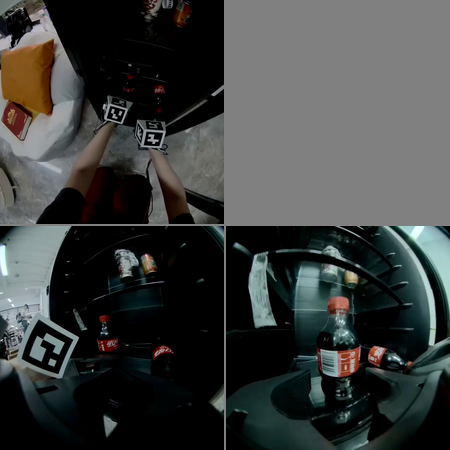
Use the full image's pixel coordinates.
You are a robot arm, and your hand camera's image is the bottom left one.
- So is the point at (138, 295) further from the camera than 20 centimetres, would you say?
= Yep
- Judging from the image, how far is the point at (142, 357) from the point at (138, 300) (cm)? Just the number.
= 27.2
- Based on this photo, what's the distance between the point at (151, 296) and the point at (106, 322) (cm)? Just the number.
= 26.2
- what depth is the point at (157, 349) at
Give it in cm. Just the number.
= 15.5
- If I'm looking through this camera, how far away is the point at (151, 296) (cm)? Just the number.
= 24.7
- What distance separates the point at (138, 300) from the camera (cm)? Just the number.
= 28.6
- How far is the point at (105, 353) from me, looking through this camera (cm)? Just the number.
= 17.6
